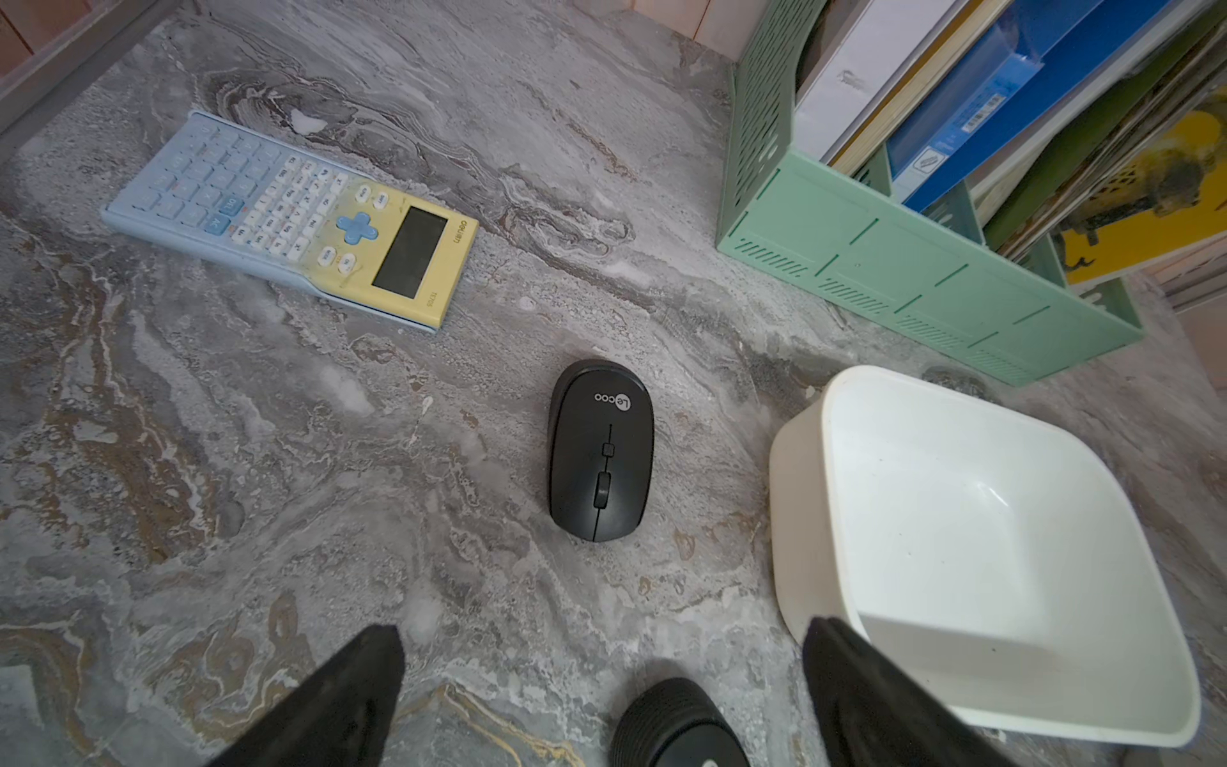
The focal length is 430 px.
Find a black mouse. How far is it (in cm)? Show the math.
Pixel: (602, 427)
Endpoints: (549, 449), (652, 451)
Size in pixels = √((652 − 549)² + (451 − 449)²) = 103 px
True size ≈ 5.5 cm
Depth = focal length × true size / size in pixels = 430 × 5.5 / 103 = 23.0 cm
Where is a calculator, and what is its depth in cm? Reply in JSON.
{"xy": [232, 198], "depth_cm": 22.5}
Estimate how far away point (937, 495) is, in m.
0.314
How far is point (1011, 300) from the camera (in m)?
0.322
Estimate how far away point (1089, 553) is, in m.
0.294
